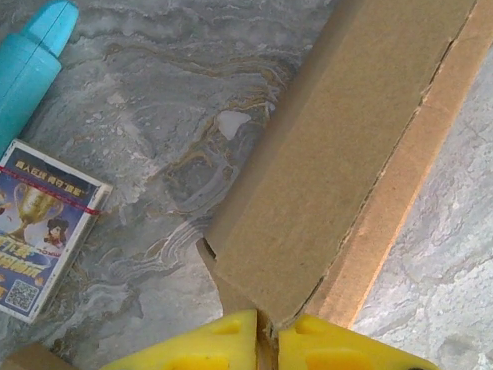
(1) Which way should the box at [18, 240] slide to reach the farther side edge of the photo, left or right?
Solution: right
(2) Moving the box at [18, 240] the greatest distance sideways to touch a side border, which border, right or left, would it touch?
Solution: right
